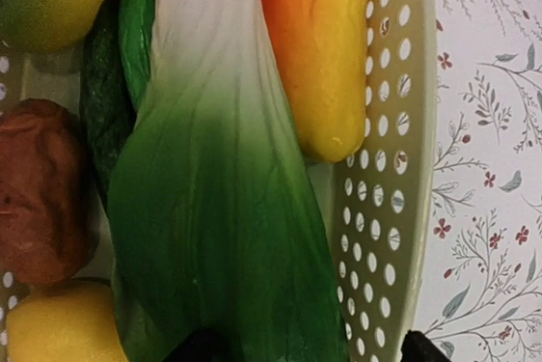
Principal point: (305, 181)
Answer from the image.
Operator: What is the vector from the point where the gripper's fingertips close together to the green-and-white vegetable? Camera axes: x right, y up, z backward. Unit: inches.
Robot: [-1.0, 1.3, 0.1]
